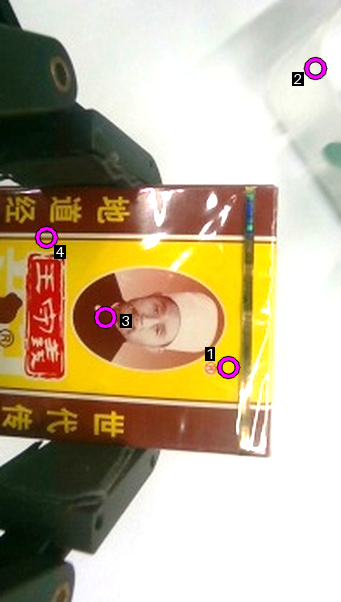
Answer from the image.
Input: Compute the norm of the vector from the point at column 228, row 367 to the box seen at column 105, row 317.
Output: 2.8 cm.
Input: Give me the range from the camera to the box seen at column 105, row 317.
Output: 8.2 cm.
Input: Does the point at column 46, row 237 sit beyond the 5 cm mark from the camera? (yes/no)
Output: Yes.
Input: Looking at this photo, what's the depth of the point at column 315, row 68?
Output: 18.7 cm.
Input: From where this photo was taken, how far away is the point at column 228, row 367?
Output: 8.1 cm.
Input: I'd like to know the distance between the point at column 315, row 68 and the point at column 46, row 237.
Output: 18.0 cm.
